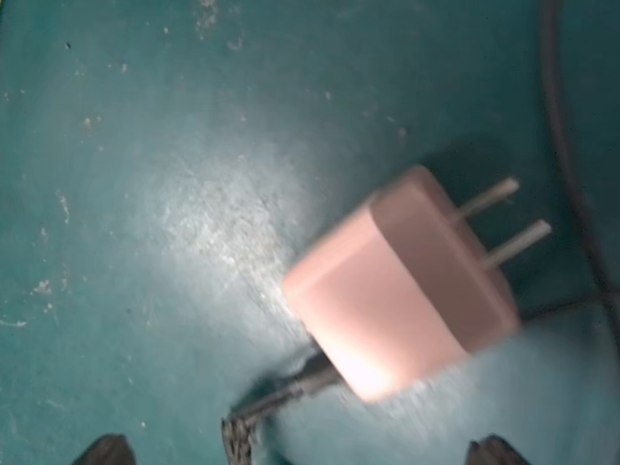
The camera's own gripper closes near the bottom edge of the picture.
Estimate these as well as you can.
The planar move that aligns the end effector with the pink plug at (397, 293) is 2.5 cm to the right and 2.6 cm up.
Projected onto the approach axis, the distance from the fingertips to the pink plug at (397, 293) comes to 2.4 cm.
